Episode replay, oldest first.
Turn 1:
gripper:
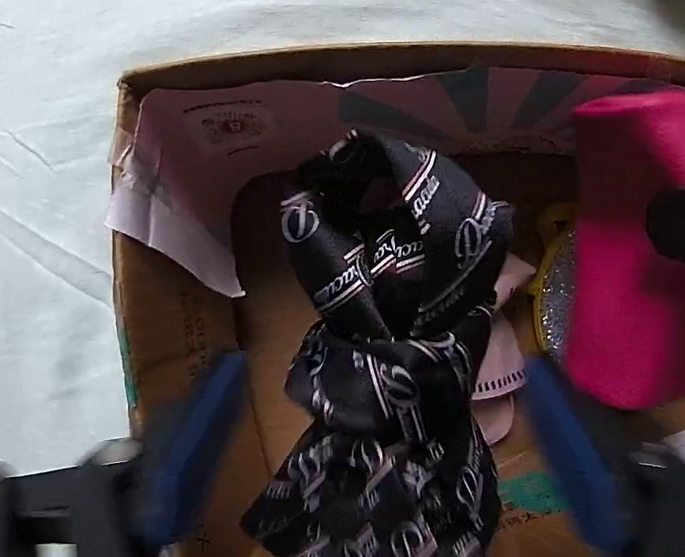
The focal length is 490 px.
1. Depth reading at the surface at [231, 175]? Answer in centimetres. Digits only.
19.4
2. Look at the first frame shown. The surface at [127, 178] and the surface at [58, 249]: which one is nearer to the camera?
surface at [127, 178]
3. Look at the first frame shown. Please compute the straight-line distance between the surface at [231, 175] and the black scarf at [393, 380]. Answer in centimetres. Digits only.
11.8
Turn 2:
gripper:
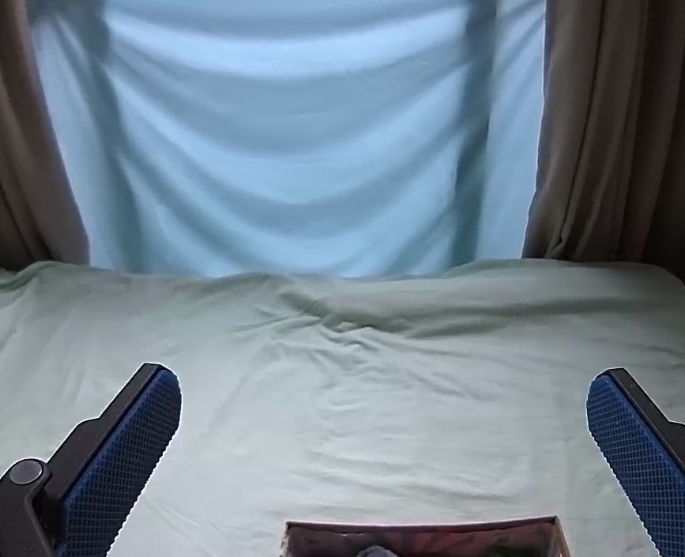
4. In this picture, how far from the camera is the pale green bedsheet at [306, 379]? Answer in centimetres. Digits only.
82.9
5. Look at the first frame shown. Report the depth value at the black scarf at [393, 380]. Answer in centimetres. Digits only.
11.6
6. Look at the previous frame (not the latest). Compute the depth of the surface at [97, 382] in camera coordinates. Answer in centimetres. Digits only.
21.8
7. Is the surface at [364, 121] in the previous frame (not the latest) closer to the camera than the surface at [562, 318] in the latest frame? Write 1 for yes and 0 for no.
1
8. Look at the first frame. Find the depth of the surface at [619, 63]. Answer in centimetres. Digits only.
12.7
